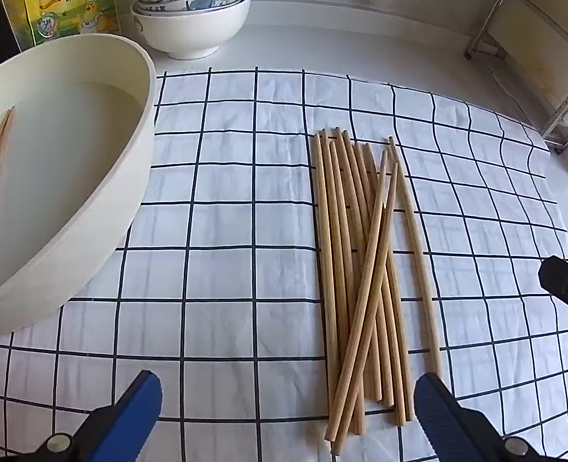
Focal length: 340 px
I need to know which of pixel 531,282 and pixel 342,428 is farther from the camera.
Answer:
Pixel 531,282 is the more distant one.
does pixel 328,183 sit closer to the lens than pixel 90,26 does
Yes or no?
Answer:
yes
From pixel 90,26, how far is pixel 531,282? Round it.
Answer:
roughly 0.59m
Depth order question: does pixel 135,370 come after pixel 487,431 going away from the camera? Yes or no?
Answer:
yes
